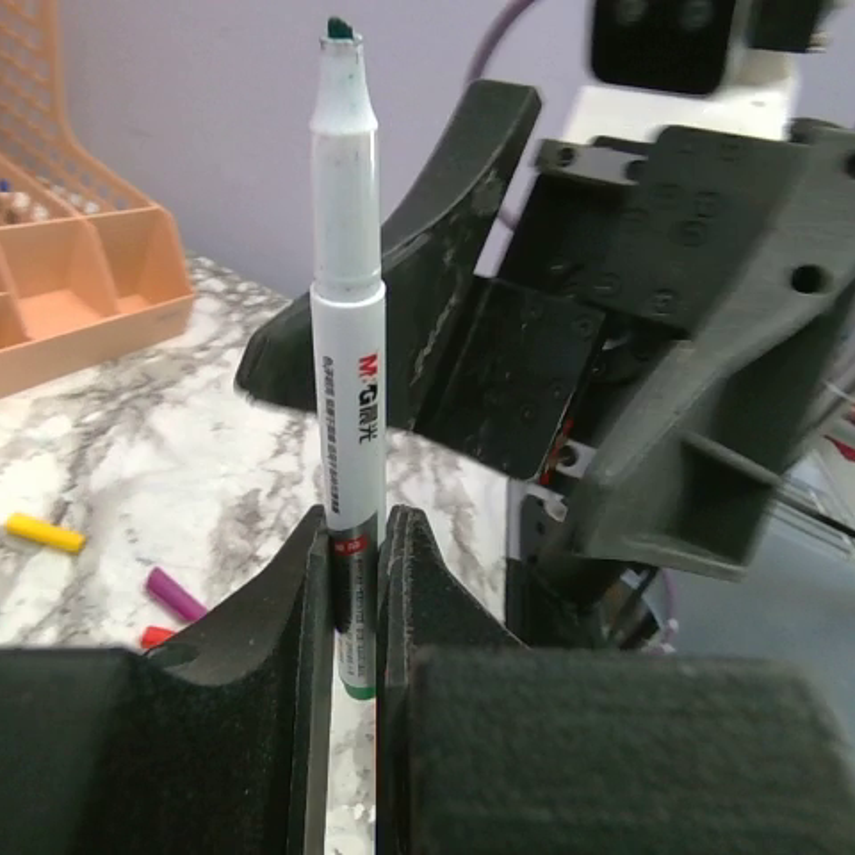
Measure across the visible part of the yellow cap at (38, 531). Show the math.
True size ≈ 4.3 cm
Edges: (8, 521), (82, 546)
Size in the image = sqrt((82 - 8)^2 + (546 - 521)^2) = 78 px
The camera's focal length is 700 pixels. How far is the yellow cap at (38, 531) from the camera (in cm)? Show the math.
Distance from the camera = focal length * true size / size in the image = 700 * 4.3 / 78 = 38.6 cm
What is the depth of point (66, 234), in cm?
51.3
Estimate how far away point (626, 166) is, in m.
0.187
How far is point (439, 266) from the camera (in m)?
0.170
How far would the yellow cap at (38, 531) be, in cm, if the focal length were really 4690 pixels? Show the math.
Distance from the camera = focal length * true size / size in the image = 4690 * 4.3 / 78 = 258.6 cm
